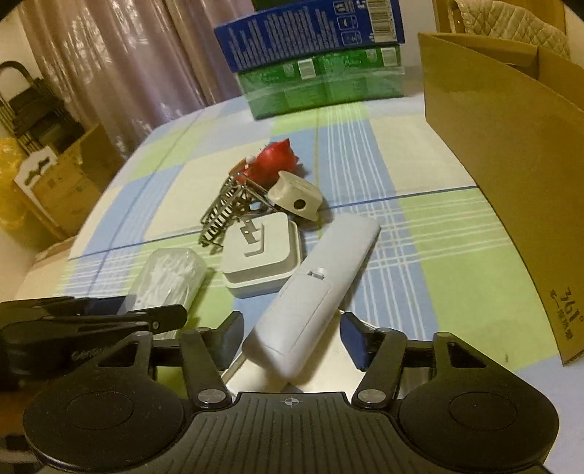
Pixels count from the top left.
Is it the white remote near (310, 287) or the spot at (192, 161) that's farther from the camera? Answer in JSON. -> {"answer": "spot at (192, 161)"}
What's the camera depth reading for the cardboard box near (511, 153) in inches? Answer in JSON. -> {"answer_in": 5.6}
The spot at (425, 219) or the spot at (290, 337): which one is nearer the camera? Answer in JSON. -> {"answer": "spot at (290, 337)"}
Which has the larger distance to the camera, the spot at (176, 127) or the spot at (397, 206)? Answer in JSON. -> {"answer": "spot at (176, 127)"}
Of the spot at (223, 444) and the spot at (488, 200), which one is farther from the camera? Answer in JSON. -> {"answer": "spot at (488, 200)"}
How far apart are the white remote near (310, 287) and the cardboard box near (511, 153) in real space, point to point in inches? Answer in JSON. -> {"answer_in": 7.1}
